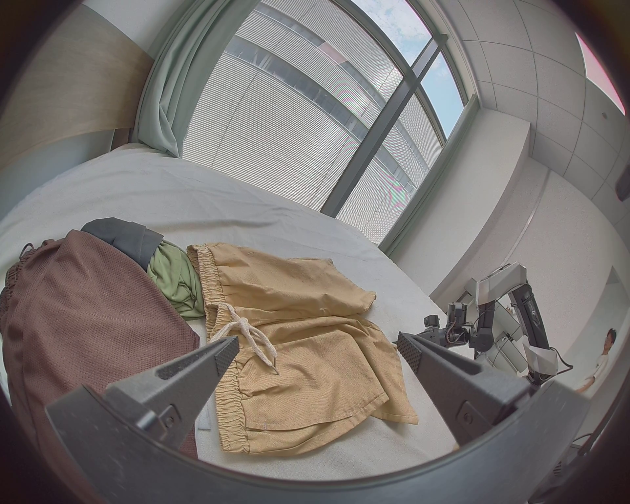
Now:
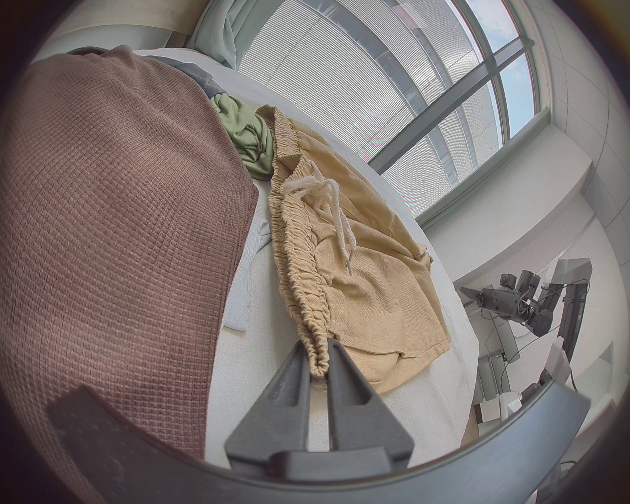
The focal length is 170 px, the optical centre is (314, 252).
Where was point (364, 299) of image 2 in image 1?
[289, 389]
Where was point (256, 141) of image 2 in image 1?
[189, 292]
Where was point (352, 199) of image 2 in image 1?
[273, 309]
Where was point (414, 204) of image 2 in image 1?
[378, 226]
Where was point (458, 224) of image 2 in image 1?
[427, 229]
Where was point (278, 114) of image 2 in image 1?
[200, 256]
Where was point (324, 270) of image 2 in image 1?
[244, 389]
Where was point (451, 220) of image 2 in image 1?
[419, 228]
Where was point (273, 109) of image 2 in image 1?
[196, 250]
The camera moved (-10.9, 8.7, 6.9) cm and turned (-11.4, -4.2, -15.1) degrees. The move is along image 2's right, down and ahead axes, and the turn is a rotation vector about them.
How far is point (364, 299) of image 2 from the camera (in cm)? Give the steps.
Match in image 1: (289, 389)
Lens distortion: too large to triangulate
Depth ~ 15.5 cm
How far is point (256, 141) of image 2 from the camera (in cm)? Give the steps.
Match in image 1: (189, 292)
Lens distortion: too large to triangulate
Depth ~ 15.7 cm
